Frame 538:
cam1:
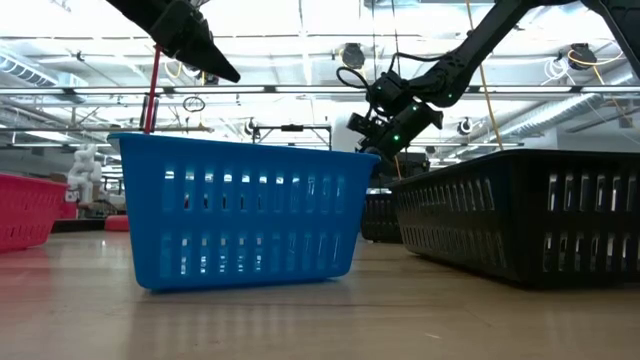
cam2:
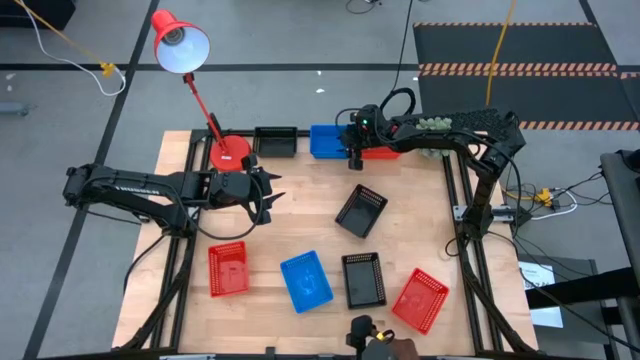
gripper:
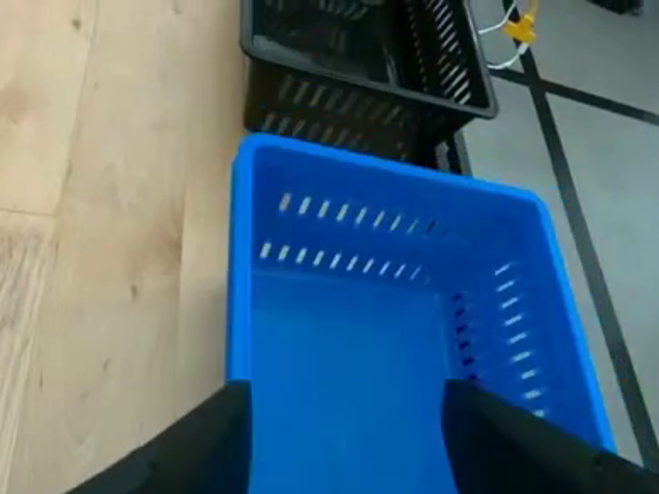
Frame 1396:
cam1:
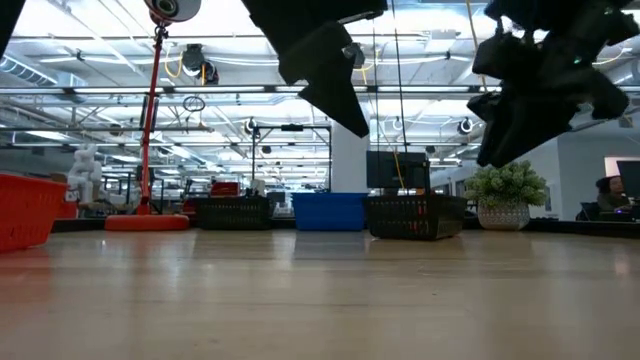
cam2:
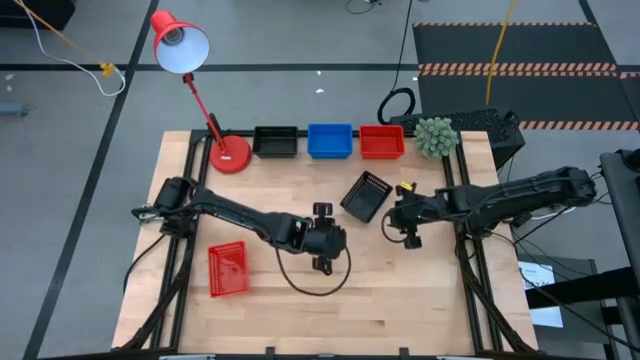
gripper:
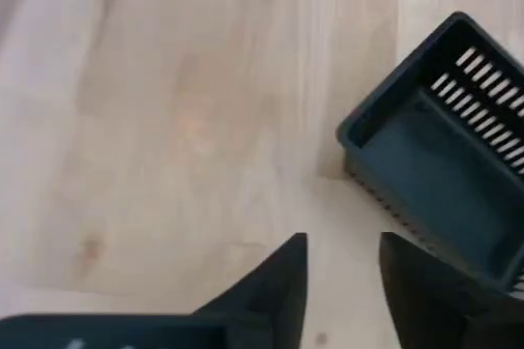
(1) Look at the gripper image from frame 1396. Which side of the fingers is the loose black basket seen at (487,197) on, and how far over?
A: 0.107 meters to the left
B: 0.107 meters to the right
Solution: B
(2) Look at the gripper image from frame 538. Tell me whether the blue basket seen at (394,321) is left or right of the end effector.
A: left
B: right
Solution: B
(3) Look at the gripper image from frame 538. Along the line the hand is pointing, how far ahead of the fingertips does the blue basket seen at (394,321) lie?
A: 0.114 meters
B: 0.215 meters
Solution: A
